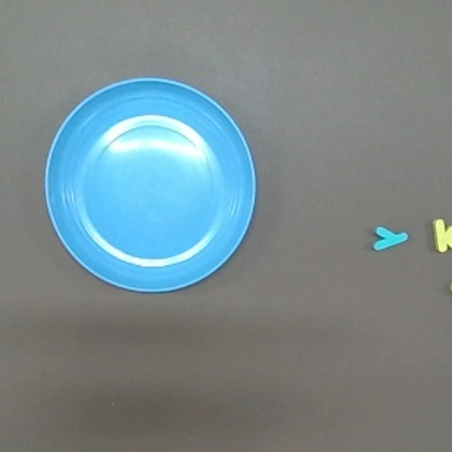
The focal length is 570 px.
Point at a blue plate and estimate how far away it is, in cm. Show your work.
Position in the image: (149, 170)
Edge pixels: (150, 78), (150, 290)
Size in the image = 290 − 78 = 212 px
Real size ≈ 19.8 cm
Distance = focal length × real size / size in the image = 570 × 19.8 / 212 = 53.2 cm
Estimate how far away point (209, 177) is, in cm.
55.3
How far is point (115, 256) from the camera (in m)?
0.56
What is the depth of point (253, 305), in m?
0.59
